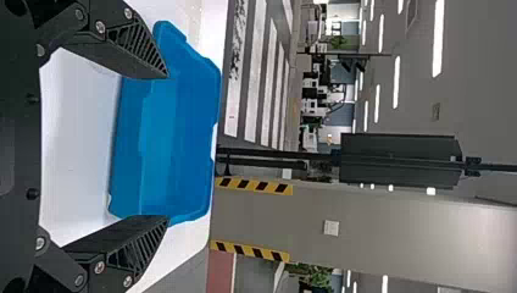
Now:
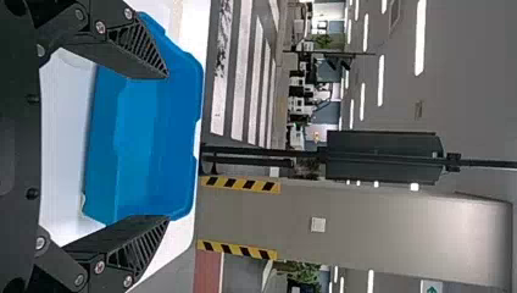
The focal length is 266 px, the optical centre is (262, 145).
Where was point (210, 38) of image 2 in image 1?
[226, 42]
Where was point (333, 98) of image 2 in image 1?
[347, 100]
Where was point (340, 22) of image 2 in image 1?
[355, 23]
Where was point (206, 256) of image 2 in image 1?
[219, 257]
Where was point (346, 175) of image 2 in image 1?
[361, 178]
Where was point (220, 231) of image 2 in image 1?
[232, 231]
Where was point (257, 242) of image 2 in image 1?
[270, 244]
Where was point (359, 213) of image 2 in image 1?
[373, 216]
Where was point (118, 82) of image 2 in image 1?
[143, 87]
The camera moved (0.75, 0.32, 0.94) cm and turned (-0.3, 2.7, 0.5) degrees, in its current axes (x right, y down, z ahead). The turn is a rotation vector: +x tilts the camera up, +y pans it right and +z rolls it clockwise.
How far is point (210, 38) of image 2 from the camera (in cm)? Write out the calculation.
Same point in image 1: (226, 42)
Lens distortion: small
Corrected for the turn = (226, 42) rotated by (0.3, -2.7, -0.5) degrees = (212, 40)
Parallax in x = 212 - 210 = 2 px, too small to triangulate
Estimated depth ≈ 264.9 cm
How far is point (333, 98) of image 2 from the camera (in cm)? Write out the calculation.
Same point in image 1: (347, 100)
Lens distortion: small
Corrected for the turn = (347, 100) rotated by (0.3, -2.7, -0.5) degrees = (333, 99)
Parallax in y = 99 - 98 = 1 px, too small to triangulate
Estimated depth ≈ 763.9 cm
